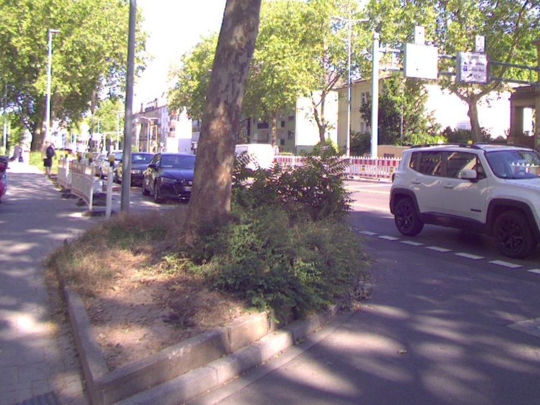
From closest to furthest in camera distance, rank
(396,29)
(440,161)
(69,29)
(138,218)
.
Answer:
(138,218) < (440,161) < (396,29) < (69,29)

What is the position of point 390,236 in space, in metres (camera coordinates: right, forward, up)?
(2.23, 10.55, -0.59)

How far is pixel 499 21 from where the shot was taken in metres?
34.1

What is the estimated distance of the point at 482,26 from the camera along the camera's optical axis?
106 feet

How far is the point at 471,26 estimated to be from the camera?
33.2 metres

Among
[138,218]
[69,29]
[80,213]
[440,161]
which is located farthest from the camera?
[69,29]

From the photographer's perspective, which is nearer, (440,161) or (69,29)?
(440,161)

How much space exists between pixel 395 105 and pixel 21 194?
41.6 meters

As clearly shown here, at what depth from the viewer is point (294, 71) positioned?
51991mm

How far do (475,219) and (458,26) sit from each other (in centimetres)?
3032

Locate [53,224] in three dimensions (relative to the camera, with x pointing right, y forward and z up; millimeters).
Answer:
(-4106, 10756, -379)

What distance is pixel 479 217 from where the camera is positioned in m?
9.18

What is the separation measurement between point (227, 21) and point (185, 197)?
10.8 meters

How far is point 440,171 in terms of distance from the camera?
33.0ft

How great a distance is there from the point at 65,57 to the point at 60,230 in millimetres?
40978

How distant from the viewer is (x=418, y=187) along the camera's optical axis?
415 inches

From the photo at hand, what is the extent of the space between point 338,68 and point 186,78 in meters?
28.5

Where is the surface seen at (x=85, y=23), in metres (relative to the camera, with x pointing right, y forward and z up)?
(-14.79, 44.09, 13.86)

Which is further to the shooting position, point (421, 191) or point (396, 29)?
point (396, 29)

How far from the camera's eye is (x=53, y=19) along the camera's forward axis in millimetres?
48226

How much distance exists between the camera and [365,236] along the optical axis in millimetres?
10657

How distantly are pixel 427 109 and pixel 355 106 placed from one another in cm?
909

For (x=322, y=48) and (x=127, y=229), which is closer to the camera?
(x=127, y=229)
